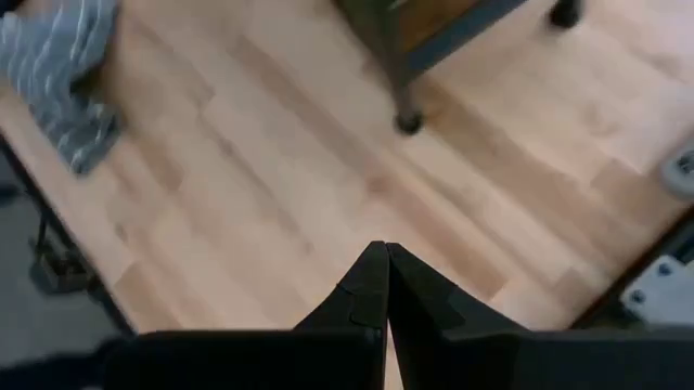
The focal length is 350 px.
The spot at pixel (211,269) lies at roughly 16.1 inches from the camera.
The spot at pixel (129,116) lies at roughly 18.5 inches from the camera.
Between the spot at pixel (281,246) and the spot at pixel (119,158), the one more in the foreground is the spot at pixel (281,246).
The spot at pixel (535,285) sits 12.8 inches from the camera.
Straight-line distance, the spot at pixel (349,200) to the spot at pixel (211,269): 7.2 inches.
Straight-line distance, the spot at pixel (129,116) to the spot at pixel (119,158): 2.3 inches.
